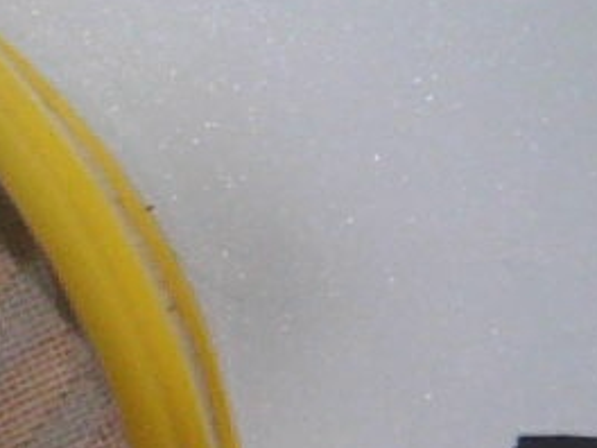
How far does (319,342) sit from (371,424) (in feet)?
0.050

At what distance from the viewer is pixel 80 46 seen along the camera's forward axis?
177mm

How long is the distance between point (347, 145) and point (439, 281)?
0.085ft

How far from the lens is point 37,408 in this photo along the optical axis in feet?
0.482

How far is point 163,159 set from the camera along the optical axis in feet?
0.579

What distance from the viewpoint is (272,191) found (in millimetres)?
177

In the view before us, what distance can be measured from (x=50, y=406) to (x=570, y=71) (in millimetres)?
96

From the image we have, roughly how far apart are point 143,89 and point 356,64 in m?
0.034

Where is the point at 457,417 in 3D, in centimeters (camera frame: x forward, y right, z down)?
(17.7, 2.5, 3.1)

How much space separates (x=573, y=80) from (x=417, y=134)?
0.026 m

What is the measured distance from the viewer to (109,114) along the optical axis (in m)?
0.176

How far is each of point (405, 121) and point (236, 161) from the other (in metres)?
0.028

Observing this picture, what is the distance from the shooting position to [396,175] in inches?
7.01

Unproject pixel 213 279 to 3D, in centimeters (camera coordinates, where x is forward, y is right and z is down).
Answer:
(17.6, -1.4, 0.9)

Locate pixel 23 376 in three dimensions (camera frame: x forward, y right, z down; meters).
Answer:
(0.147, -0.037, 0.021)

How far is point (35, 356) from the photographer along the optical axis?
0.481 ft

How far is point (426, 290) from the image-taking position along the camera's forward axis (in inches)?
6.98

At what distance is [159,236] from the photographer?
0.568 feet
